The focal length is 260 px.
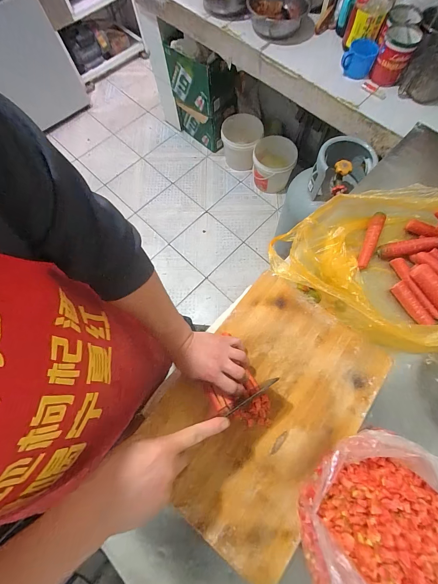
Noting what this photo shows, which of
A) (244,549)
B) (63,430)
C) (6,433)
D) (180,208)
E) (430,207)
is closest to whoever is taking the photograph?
(6,433)

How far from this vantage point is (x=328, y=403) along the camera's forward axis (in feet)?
1.616

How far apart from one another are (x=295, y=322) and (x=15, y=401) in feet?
1.439

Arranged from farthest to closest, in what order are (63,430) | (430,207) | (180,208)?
(180,208), (430,207), (63,430)

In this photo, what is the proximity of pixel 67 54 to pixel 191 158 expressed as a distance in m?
1.221

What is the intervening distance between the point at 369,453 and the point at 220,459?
0.238m

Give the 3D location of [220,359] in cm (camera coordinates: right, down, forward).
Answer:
(0.5, 11.0, 44.5)

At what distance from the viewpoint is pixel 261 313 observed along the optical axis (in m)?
0.534

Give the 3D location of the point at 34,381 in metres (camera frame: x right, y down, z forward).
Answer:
(-0.167, 0.080, 0.255)

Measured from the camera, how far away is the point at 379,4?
0.694 meters

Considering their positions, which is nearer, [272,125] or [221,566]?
[221,566]

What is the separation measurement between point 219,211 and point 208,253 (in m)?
0.288

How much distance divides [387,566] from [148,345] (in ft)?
1.548

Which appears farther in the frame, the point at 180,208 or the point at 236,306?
the point at 180,208

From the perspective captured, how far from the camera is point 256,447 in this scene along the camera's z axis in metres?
0.476

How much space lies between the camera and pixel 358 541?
0.381m

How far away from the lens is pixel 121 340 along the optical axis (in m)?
0.418

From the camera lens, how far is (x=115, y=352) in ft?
1.296

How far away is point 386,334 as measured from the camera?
505 mm

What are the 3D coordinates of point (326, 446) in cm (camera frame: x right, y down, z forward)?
(19.1, 27.0, 47.0)

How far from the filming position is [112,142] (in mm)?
1790

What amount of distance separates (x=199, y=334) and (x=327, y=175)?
2.647 feet

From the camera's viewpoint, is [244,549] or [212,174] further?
[212,174]
